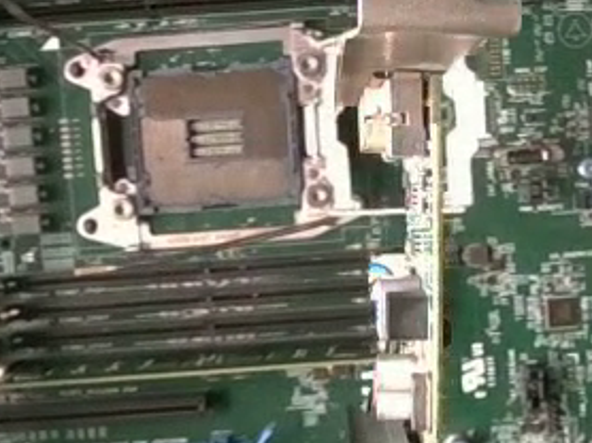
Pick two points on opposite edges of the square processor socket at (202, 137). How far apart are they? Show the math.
Actual size ≈ 8.7 cm
Edge pixels: (94, 146), (338, 127)
Size in the image = √((338 - 94)² + (146 - 127)²) = 245 px
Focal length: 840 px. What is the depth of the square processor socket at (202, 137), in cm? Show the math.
Depth = focal length × actual size / size in the image = 840 × 8.7 / 245 = 29.8 cm
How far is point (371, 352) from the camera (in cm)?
30.2
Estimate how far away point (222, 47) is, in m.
0.30
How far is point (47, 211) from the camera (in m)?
0.30
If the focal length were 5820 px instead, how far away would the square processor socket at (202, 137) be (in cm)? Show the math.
Depth = focal length × actual size / size in the image = 5820 × 8.7 / 245 = 206.7 cm
